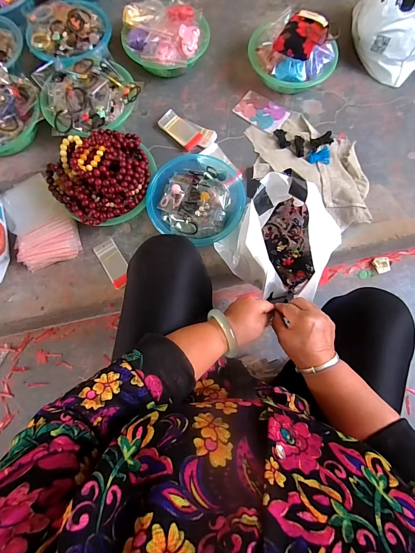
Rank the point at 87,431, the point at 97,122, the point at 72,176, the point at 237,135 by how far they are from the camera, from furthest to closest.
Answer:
the point at 237,135
the point at 97,122
the point at 72,176
the point at 87,431

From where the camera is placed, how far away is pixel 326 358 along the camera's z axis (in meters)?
0.397

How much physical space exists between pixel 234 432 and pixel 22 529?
16.3cm

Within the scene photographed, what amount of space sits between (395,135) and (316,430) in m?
0.863

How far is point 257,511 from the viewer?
0.642 ft

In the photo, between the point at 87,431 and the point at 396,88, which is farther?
the point at 396,88

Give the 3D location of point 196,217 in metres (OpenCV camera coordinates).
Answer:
(-0.026, -0.140, 0.655)

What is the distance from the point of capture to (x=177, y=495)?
20.0 cm

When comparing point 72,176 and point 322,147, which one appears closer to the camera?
point 72,176

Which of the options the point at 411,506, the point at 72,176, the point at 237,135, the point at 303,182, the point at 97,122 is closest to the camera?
the point at 411,506

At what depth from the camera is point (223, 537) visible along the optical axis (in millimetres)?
177

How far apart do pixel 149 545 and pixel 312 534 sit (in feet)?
0.345

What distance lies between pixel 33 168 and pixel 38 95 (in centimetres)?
18.0

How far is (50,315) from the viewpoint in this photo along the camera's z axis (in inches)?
26.74

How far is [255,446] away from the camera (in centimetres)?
24.7

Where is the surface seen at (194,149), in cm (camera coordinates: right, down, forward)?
(-3.6, -34.5, 74.6)

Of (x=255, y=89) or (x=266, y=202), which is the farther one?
(x=255, y=89)

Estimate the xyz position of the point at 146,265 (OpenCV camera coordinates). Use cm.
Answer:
(-9.4, -1.8, 43.0)

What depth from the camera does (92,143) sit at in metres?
0.588

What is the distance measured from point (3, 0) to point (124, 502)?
1225 millimetres

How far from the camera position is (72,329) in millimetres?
847

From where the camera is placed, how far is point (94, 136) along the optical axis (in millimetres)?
616

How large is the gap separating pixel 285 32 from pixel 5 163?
0.804 metres
